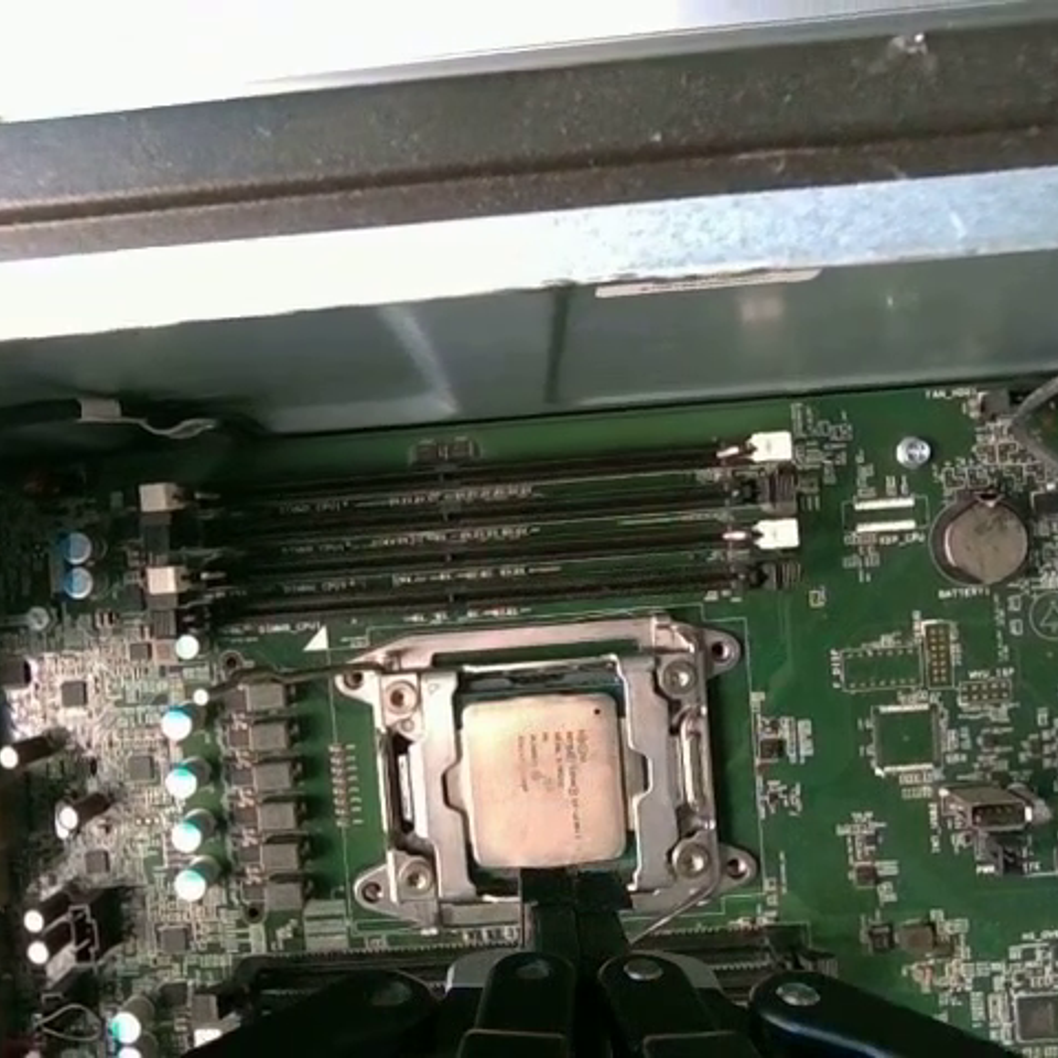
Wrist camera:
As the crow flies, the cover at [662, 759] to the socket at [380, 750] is 0.070 m.
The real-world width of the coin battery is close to 0.022 m.
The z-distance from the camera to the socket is 0.218 m.
